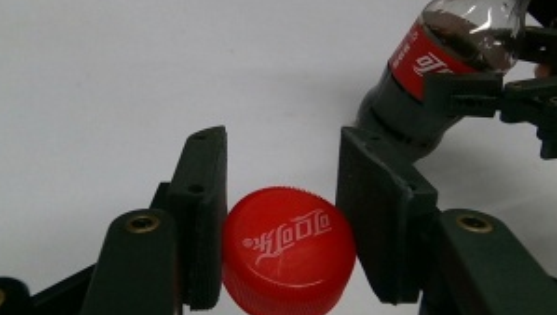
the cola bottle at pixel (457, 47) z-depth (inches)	9.2
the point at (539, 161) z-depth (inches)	14.8
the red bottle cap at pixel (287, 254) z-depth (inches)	3.5
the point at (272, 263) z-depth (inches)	3.4
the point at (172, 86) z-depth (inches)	10.9
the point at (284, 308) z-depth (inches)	3.4
